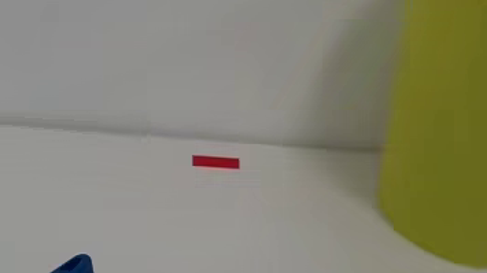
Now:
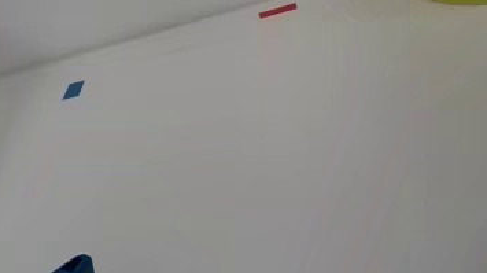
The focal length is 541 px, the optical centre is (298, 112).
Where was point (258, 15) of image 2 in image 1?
[191, 158]
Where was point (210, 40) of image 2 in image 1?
[124, 174]
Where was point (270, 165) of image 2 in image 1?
out of view
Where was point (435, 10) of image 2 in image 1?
[396, 246]
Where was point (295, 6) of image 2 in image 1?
[238, 164]
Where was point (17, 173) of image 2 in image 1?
out of view
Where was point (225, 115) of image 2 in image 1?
out of view
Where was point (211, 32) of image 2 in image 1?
[129, 160]
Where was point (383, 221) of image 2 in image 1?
out of view
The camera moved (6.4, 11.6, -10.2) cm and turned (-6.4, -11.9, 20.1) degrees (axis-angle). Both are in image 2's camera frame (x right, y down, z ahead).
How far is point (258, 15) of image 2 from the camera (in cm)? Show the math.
Match in image 1: (191, 158)
Lens distortion: small
With the camera's turn undone = (191, 158) rotated by (6.4, 11.9, -20.1) degrees = (314, 112)
Disparity in y = 112 − 15 = 97 px
Pixels from centre = 112 − 112 = 0 px
Depth = (focal length × move down − pixels from centre × move ahead) ÷ disparity = (541 × 11.6 − 0 × (-10.2)) ÷ 97 = (6275.6 − 0) ÷ 97 = 6275.6 ÷ 97 = 64.7 cm
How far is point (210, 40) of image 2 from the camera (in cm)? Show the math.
Match in image 1: (124, 174)
Lens distortion: small
With the camera's turn undone = (124, 174) rotated by (6.4, 11.9, -20.1) degrees = (261, 147)
Disparity in y = 147 − 40 = 107 px
Pixels from centre = 147 − 112 = 35 px
Depth = (focal length × move down − pixels from centre × move ahead) ÷ disparity = (541 × 11.6 − 35 × (-10.2)) ÷ 107 = (6275.6 − (-357)) ÷ 107 = 6632.6 ÷ 107 = 62.0 cm
